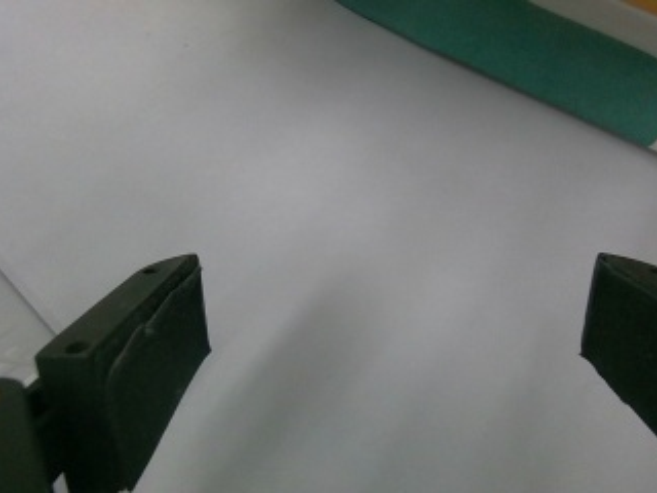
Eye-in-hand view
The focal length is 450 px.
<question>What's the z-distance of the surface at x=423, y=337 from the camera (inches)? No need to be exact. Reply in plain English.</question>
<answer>From where the picture was taken, the surface at x=423, y=337 is about 6 inches away.</answer>
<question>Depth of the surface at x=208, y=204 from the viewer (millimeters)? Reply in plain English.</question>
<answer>From where the picture was taken, the surface at x=208, y=204 is about 170 millimeters away.</answer>
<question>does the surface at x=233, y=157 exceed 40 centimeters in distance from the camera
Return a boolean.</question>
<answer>false</answer>
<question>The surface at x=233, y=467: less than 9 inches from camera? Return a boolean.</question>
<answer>true</answer>
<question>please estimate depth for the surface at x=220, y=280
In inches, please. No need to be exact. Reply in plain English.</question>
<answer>The camera sees the surface at x=220, y=280 at a depth of 6 inches.</answer>
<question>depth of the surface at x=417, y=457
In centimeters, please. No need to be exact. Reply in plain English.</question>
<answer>The surface at x=417, y=457 has a depth from the camera of 14 centimeters.</answer>
